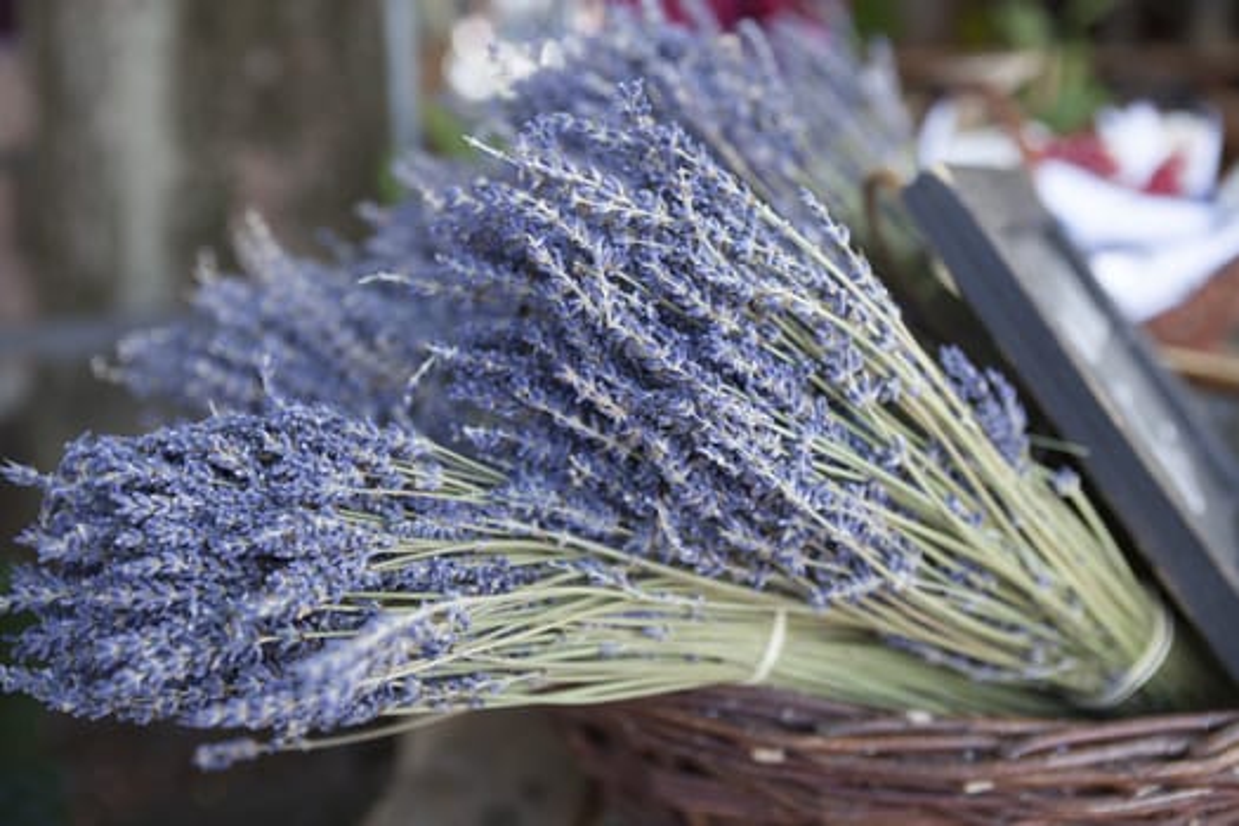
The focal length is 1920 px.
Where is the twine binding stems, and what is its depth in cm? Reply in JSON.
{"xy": [1138, 666], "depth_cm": 67.0}
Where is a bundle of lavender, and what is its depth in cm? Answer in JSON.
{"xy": [779, 418], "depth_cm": 60.0}
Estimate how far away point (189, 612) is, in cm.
54.9
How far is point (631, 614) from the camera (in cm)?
63.2
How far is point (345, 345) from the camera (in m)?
0.709
